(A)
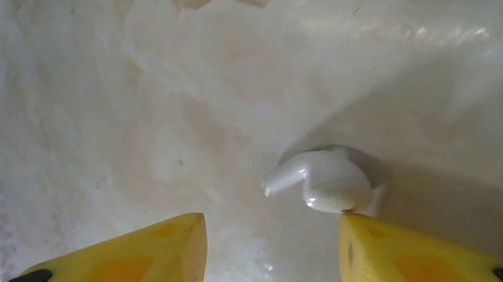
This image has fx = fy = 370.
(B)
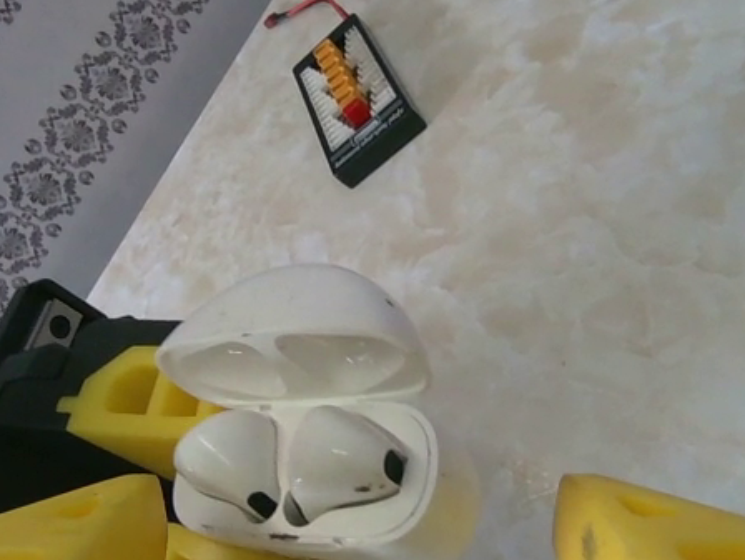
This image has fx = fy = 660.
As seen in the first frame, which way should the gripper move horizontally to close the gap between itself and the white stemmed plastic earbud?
right
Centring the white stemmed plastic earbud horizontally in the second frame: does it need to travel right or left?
right
